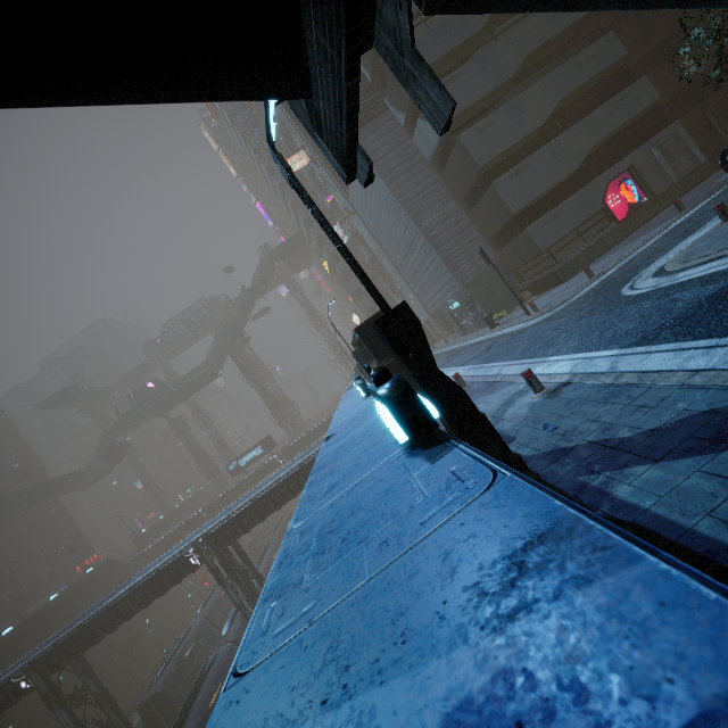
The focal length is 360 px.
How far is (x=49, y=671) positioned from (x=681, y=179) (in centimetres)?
4839

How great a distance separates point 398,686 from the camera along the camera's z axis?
75 cm

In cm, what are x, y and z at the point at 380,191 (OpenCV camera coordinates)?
(112, -1168, 2467)

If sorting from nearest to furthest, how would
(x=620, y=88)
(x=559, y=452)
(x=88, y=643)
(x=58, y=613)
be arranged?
(x=559, y=452), (x=620, y=88), (x=88, y=643), (x=58, y=613)

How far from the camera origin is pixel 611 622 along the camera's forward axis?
593 mm

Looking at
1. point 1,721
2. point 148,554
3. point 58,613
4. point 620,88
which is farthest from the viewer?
point 148,554

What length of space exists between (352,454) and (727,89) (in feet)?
102

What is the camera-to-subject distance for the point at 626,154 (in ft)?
68.6

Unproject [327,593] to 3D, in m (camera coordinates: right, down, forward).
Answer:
(-0.13, 0.82, 1.30)

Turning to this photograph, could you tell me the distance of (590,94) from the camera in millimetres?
20969

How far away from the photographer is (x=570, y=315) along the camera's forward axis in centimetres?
1202

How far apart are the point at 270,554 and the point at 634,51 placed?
51291mm

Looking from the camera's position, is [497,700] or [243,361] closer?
[497,700]

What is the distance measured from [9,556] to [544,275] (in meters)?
73.1

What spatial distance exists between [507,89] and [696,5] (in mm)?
20671

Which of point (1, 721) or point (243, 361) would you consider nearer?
point (1, 721)

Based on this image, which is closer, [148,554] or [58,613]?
[58,613]

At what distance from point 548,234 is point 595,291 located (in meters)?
7.76

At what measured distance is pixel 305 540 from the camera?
1974 millimetres

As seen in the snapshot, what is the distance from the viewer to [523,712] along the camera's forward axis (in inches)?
22.0

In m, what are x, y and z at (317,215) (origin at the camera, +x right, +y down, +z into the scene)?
(-0.69, -2.21, 5.43)

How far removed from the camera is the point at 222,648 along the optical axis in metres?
24.9

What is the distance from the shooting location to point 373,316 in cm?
1205
